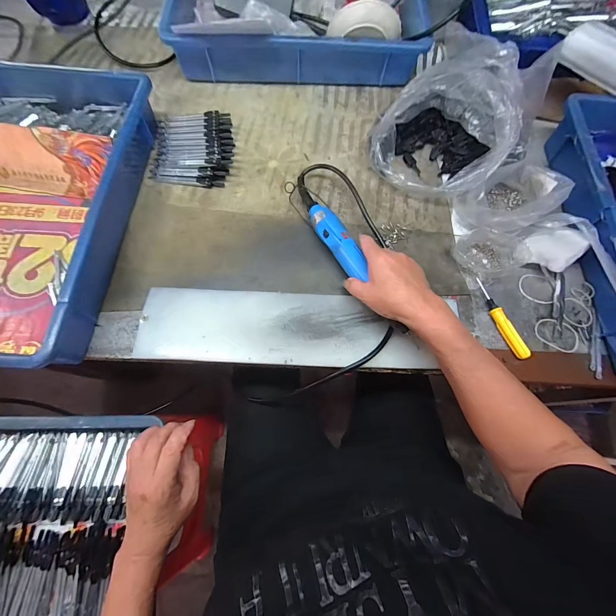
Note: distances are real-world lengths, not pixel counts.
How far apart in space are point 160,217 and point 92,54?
366 millimetres

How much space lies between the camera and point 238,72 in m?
0.52

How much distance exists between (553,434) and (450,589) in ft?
0.57

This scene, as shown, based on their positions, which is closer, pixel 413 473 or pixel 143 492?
pixel 143 492

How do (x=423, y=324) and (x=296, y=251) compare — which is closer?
(x=423, y=324)

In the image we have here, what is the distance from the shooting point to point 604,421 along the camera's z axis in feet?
2.89

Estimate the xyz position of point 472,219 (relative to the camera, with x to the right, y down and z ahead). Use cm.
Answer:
(23.6, -12.7, 43.2)

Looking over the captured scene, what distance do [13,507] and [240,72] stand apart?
0.75 m

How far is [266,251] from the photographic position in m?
0.42

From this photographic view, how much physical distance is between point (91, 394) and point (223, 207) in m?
0.97

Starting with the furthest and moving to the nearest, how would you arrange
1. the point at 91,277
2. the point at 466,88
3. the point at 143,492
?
1. the point at 466,88
2. the point at 91,277
3. the point at 143,492

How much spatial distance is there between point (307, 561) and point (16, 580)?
45.9cm

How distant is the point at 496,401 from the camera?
28.7 cm

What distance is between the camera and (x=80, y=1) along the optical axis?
0.56m

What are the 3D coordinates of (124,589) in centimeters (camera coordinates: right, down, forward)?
(-16.9, 26.0, 27.8)

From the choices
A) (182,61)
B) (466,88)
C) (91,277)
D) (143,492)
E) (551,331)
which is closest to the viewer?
(143,492)

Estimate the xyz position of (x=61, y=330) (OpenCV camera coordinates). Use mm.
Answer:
(-256, 23, 313)

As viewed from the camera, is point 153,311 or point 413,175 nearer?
point 153,311

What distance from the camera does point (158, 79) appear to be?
1.755ft

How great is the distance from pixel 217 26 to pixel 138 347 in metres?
0.49

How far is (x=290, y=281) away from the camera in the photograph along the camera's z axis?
408 millimetres

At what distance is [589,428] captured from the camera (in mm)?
911

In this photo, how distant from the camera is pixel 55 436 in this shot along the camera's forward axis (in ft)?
1.52
